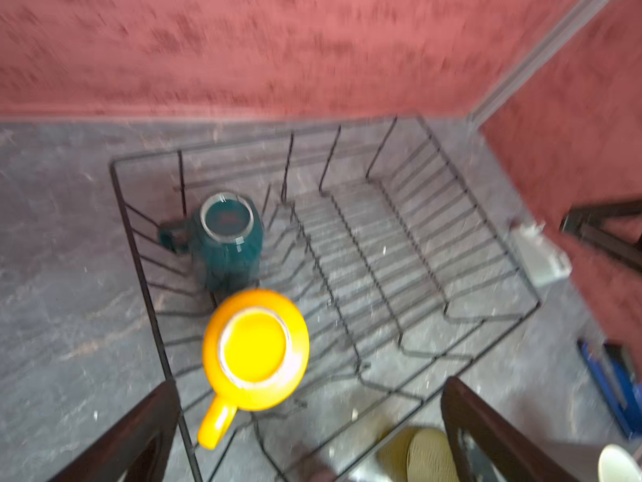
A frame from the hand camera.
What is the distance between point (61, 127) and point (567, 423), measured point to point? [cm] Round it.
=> As the crow flies, point (61, 127) to point (567, 423) is 90 centimetres.
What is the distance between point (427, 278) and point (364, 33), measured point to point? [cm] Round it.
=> Point (364, 33) lies at a distance from point (427, 278) of about 40 centimetres.
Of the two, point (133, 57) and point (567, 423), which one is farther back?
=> Looking at point (133, 57) and point (567, 423), the one further back is point (567, 423).
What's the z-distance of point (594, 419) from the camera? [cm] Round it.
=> The camera is separated from point (594, 419) by 50 centimetres.
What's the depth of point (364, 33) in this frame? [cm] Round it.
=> Point (364, 33) sits 45 centimetres from the camera.
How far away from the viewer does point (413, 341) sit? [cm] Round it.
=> The depth of point (413, 341) is 43 centimetres.
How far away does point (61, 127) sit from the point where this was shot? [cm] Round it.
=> The picture puts point (61, 127) at a depth of 36 centimetres.
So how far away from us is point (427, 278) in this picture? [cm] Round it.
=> The camera sees point (427, 278) at a depth of 49 centimetres.
